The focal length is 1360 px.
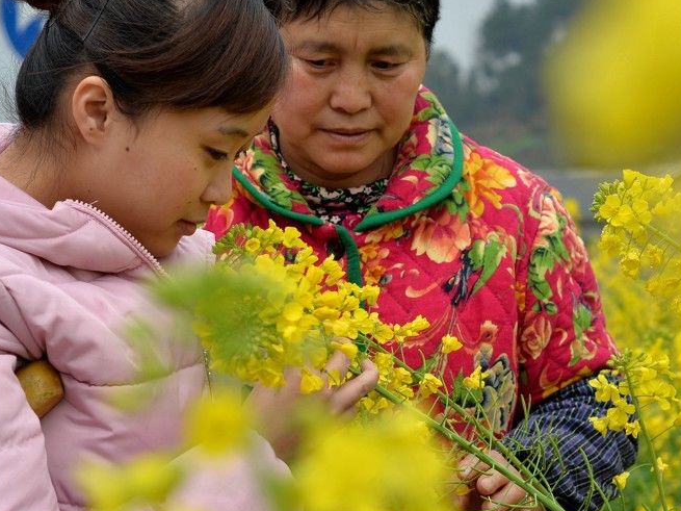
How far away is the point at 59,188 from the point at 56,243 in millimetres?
111

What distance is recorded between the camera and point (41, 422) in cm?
129

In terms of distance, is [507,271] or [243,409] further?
[507,271]

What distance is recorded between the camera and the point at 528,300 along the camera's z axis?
70.1 inches

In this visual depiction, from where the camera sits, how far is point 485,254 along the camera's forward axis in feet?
5.76

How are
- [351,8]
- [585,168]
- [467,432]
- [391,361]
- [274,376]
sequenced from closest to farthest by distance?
[585,168], [274,376], [391,361], [467,432], [351,8]

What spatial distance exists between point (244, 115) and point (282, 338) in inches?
21.3

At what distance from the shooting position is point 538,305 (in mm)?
1775

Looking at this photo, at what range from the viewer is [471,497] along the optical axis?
1474mm

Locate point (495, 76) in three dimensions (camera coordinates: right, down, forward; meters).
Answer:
(0.14, -0.16, 1.24)

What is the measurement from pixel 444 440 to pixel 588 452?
0.32 m

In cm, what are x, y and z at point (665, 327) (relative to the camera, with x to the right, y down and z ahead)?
(75, 17, 312)

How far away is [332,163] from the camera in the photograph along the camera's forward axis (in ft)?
5.76

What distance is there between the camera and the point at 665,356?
1407mm

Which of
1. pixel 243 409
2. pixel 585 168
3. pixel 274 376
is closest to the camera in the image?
pixel 585 168

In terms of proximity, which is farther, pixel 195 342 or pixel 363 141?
pixel 363 141

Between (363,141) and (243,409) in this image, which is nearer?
(243,409)

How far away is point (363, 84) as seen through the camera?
1.74 m

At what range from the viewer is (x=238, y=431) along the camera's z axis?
0.61m

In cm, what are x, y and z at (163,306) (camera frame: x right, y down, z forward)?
(-8, 2, 66)

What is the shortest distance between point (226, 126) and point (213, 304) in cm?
74

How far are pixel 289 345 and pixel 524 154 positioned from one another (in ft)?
0.67

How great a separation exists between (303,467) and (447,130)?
125 centimetres
